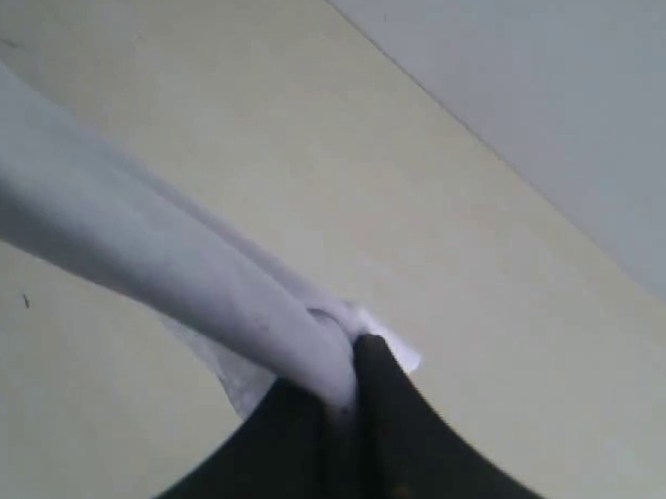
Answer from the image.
[request] What distance is the grey wall @ column 557, row 85 from the camera at?
a. 126 centimeters b. 52 centimeters c. 81 centimeters
[reply] b
[request] The grey wall @ column 557, row 85 is how far from point column 155, row 369?
a. 10 centimeters b. 21 centimeters c. 5 centimeters d. 45 centimeters
[reply] d
[request] What's the camera's distance to point column 37, row 19?
a. 93 centimeters b. 59 centimeters
[reply] b
[request] Can you tell how far point column 482, row 378 is from the camera?
a. 52 centimeters b. 94 centimeters
[reply] a
[request] Along the viewing direction, how far away is point column 606, row 104?
a. 49 centimeters b. 23 centimeters
[reply] a
